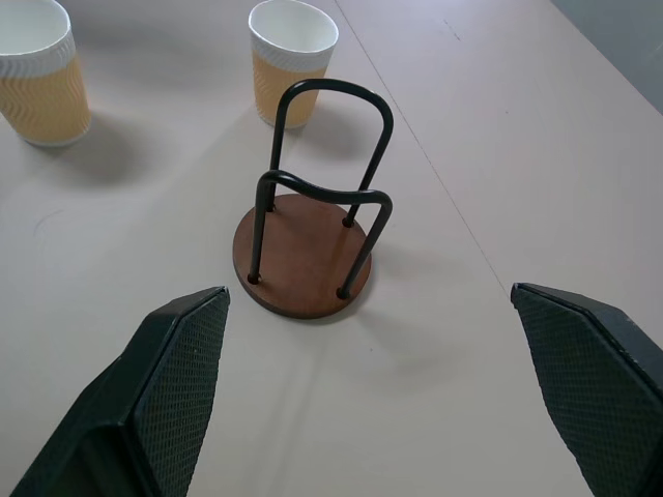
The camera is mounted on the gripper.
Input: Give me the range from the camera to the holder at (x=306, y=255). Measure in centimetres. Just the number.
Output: 30.9
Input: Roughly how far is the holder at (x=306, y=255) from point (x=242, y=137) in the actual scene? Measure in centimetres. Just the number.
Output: 13.2
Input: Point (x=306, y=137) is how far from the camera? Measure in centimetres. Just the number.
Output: 38.4
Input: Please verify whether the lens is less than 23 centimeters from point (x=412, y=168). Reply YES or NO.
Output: NO
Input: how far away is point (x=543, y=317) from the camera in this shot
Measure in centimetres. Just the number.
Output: 8.9
